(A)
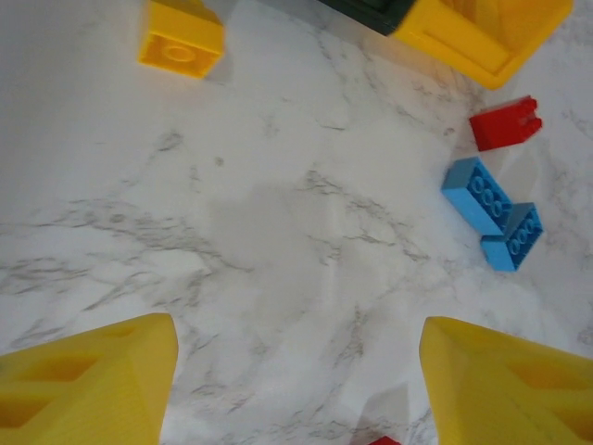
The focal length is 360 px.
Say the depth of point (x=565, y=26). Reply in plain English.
The z-distance from the camera to point (x=565, y=26) is 42.3 cm.
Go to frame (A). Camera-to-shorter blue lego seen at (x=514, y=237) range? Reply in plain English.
The shorter blue lego seen at (x=514, y=237) is at a depth of 30.7 cm.
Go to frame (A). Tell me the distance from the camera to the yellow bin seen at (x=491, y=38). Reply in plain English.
From the lens, the yellow bin seen at (x=491, y=38) is about 25.1 cm away.
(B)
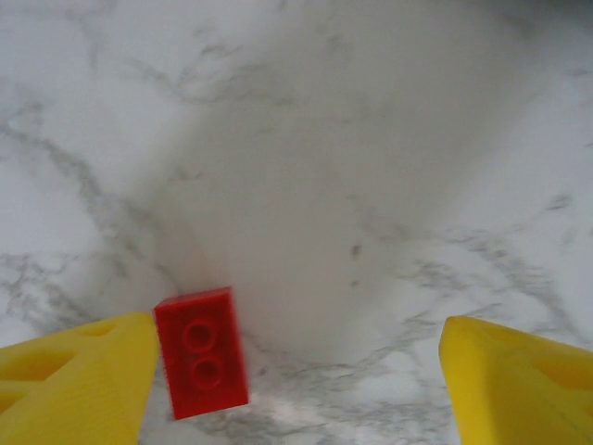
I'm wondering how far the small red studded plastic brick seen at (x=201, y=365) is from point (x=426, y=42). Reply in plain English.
Straight-line distance, point (x=426, y=42) to the small red studded plastic brick seen at (x=201, y=365): 18.9 cm.
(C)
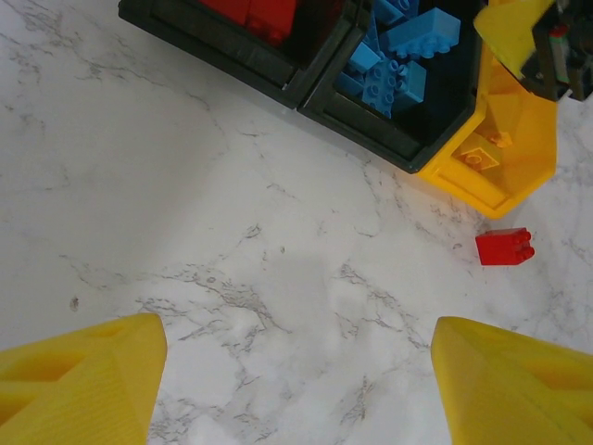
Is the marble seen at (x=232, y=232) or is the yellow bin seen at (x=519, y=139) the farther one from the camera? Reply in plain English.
When the marble seen at (x=232, y=232) and the yellow bin seen at (x=519, y=139) are compared by camera distance, the farther is the yellow bin.
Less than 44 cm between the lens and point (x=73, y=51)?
Yes
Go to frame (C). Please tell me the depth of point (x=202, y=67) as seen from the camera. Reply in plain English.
The estimated depth of point (x=202, y=67) from the camera is 25.1 cm.
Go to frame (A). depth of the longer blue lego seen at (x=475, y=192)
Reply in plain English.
The z-distance from the camera to the longer blue lego seen at (x=475, y=192) is 27.6 cm.
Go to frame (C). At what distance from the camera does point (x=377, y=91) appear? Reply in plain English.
Point (x=377, y=91) appears at a camera distance of 30.1 cm.
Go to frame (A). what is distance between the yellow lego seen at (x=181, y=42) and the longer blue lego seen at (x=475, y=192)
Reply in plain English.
Measured in 3D, the distance from the yellow lego seen at (x=181, y=42) to the longer blue lego seen at (x=475, y=192) is 23.0 cm.
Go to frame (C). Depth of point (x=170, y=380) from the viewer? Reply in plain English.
As far as I can tell, point (x=170, y=380) is 22.1 cm from the camera.
